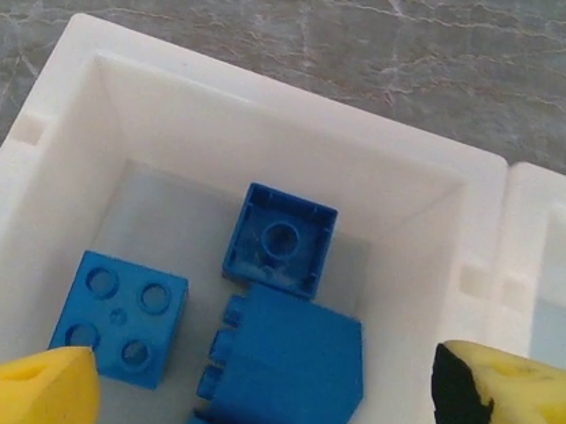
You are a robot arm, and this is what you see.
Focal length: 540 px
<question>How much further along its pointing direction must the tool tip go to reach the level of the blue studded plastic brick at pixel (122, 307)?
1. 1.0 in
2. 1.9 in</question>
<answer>2</answer>
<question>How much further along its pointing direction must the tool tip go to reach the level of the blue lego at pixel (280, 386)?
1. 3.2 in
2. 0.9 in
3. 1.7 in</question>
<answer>3</answer>
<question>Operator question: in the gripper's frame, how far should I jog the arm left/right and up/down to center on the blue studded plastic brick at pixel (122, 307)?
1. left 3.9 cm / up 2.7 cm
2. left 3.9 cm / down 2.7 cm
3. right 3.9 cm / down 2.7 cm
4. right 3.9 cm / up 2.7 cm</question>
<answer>2</answer>
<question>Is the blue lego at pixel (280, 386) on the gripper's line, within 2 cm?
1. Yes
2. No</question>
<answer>2</answer>
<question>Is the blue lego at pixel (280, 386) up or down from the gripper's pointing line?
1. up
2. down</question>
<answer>2</answer>
